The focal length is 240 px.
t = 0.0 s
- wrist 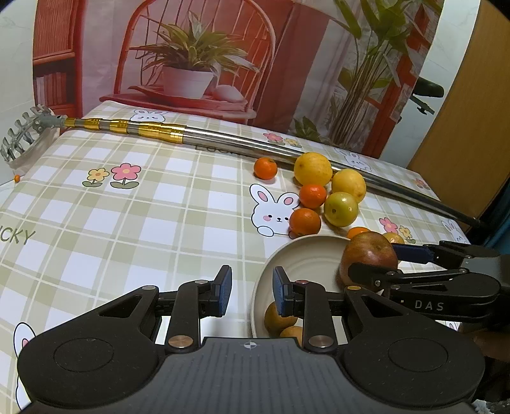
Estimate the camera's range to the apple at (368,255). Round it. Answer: Approximately 20 centimeters.
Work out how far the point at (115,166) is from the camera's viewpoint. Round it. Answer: Approximately 28 centimeters.
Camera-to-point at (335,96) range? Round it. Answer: Approximately 61 centimeters.
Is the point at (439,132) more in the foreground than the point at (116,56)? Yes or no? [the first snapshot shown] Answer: No.
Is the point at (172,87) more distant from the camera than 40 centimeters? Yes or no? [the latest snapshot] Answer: Yes.
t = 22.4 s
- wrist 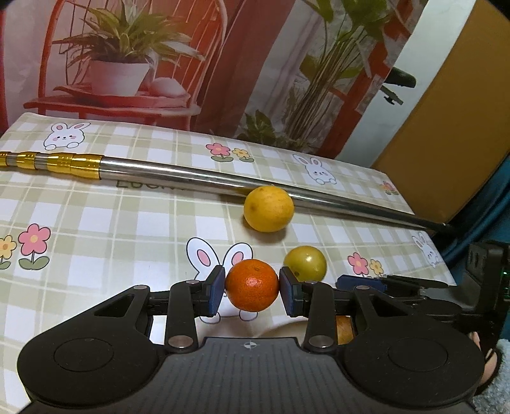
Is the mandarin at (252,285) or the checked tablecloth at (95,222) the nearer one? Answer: The mandarin.
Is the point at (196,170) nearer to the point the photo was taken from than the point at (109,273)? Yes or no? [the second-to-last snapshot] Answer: No.
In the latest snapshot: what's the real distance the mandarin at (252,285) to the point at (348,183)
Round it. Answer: Approximately 40 centimeters.
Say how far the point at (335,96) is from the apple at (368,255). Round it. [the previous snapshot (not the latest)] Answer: Approximately 58 centimeters.
